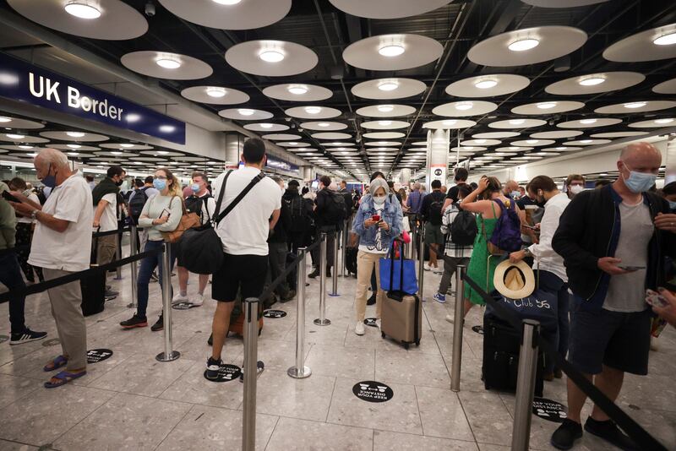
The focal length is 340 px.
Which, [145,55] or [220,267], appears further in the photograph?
[145,55]

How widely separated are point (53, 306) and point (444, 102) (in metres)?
10.1

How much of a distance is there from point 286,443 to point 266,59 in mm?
5623

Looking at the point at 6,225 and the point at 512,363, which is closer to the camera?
the point at 512,363

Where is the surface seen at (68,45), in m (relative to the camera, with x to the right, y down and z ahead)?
(-4.82, -3.22, 6.04)

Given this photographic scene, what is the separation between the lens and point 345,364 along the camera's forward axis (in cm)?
320

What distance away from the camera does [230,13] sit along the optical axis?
434 cm

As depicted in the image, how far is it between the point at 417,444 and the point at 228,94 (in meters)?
8.15

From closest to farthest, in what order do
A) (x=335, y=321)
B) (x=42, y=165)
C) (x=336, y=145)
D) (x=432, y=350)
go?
(x=42, y=165) → (x=432, y=350) → (x=335, y=321) → (x=336, y=145)

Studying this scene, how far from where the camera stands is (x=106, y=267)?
2271 mm

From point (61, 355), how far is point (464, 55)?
887 centimetres

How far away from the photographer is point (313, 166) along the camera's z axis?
111 ft

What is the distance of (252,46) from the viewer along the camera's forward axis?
5383 millimetres

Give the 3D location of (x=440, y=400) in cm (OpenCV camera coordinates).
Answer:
(80, 137, 265)

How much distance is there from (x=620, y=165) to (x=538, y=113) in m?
8.78

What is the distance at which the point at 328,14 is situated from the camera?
655 centimetres

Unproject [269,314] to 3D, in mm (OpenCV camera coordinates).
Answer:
(-900, 1179, 4480)

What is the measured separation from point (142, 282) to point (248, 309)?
2.93 meters

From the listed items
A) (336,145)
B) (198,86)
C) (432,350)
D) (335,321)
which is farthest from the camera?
(336,145)

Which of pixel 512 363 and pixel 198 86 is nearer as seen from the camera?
pixel 512 363

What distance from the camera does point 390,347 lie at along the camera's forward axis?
3.59 meters

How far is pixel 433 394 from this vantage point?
273cm

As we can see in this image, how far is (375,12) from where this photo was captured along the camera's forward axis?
14.3 ft
